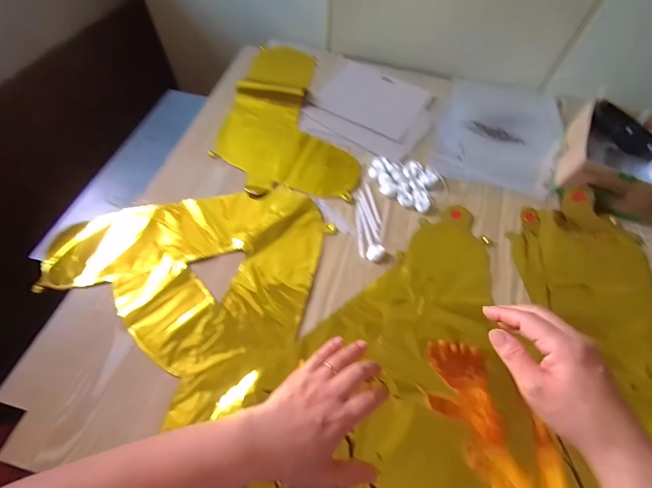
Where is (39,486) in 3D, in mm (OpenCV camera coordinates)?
(-206, 175, 228)

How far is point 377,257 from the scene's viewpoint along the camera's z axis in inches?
17.03

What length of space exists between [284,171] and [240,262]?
0.180 m

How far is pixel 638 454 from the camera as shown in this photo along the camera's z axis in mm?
223

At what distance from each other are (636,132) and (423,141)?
34.4cm

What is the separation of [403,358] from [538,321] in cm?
14.5

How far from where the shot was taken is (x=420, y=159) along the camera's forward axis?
54.1cm

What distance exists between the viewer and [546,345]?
0.263 m

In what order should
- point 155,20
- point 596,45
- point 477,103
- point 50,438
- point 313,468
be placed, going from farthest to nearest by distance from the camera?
point 596,45
point 155,20
point 477,103
point 50,438
point 313,468

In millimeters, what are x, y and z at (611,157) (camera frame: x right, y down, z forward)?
(467, -142, 517)

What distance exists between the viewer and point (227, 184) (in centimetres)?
48.1

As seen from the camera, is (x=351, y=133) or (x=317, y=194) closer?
(x=317, y=194)

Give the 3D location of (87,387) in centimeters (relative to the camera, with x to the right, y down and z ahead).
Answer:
(-25.5, 15.4, 33.8)

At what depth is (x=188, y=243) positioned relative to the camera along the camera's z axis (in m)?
0.439

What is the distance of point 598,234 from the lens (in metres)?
0.473

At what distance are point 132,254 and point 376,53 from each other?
0.655 metres

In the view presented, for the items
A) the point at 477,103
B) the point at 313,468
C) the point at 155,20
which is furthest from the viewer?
the point at 155,20

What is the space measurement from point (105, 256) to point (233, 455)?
32.9 centimetres

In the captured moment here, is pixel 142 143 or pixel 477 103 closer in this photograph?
pixel 142 143

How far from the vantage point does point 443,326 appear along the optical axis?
0.386m

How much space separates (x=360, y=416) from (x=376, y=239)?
0.234m

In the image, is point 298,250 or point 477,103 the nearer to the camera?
point 298,250

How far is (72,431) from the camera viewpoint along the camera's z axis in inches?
12.64
